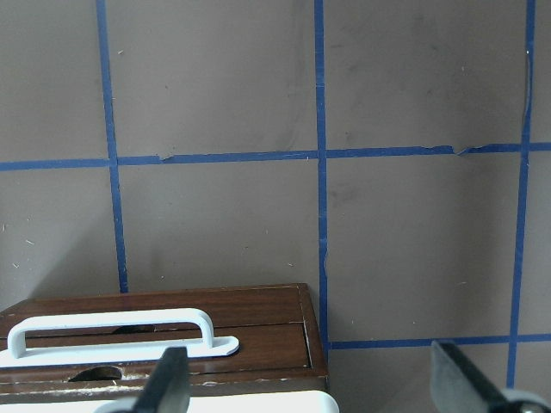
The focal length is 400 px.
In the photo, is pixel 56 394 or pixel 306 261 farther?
pixel 306 261

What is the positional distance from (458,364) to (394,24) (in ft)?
1.33

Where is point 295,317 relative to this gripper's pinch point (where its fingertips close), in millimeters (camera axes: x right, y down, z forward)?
(6, 46, 220)

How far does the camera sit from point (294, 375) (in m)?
0.28

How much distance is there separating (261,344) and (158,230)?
0.21m

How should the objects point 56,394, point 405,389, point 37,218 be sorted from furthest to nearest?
1. point 405,389
2. point 37,218
3. point 56,394

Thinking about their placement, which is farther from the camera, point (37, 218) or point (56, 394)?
point (37, 218)

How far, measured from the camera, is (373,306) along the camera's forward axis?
48.5 cm

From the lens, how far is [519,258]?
0.48m

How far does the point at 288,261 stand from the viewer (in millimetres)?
475

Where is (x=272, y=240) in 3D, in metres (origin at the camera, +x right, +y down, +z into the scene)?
(-0.005, 0.038, 0.472)

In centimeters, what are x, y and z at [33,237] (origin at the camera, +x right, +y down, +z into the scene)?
(-28.9, 3.4, 47.3)

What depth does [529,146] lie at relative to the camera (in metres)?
0.46

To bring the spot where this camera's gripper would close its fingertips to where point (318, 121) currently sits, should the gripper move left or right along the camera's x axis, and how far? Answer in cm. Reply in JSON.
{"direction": "right", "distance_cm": 3.6}

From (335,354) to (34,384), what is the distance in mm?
327

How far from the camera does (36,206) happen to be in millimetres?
467

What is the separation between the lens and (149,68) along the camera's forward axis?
0.44 meters

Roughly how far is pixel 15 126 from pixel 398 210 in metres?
0.45

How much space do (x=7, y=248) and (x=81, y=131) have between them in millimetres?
169

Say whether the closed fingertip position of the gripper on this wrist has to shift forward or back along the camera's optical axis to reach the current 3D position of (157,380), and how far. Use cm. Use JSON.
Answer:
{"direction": "back", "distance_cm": 4.1}

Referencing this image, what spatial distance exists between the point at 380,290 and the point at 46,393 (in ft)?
1.16

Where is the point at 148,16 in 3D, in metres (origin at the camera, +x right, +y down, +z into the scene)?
(-0.140, -0.210, 0.436)

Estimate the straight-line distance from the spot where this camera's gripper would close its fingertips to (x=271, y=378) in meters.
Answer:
0.13

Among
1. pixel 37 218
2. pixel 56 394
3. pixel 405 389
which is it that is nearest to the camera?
pixel 56 394

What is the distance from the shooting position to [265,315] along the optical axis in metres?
0.39

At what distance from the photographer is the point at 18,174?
1.514 feet
